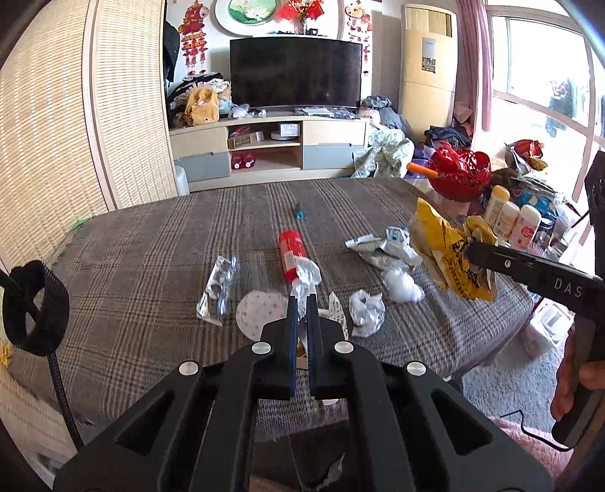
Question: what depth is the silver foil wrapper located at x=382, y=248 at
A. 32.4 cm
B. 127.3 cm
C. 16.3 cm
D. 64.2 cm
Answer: A.

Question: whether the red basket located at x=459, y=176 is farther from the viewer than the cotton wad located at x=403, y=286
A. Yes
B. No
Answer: A.

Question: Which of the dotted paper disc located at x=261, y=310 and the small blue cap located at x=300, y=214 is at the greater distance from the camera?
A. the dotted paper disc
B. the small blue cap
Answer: B.

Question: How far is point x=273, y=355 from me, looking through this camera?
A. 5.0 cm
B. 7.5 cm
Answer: B.

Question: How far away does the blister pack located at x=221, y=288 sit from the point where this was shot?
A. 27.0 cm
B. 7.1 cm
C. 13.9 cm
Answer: A.

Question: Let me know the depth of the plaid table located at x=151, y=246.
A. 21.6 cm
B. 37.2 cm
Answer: B.

